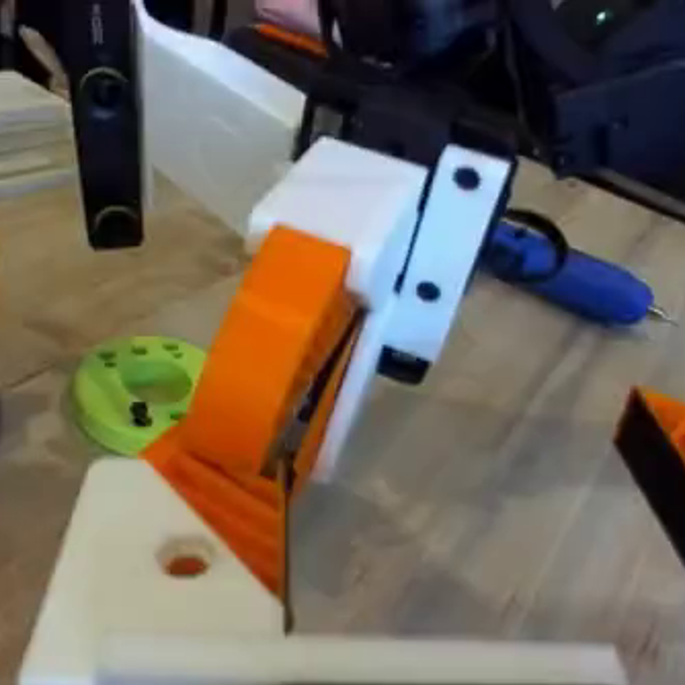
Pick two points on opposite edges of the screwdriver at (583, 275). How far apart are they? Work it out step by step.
Physical size ≈ 4.6 cm
Endpoints: (568, 308), (593, 256)
Size in the image = √((593 − 568)² + (308 − 256)²) = 58 px
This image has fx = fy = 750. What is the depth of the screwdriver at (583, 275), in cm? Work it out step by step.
Depth = focal length × physical size ÷ size in the image = 750 × 4.6 ÷ 58 = 59.5 cm
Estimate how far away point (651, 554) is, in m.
0.414
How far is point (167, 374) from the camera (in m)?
0.429
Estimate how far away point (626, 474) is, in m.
0.467
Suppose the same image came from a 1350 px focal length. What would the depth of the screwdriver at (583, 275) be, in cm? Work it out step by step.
Depth = focal length × physical size ÷ size in the image = 1350 × 4.6 ÷ 58 = 107.1 cm
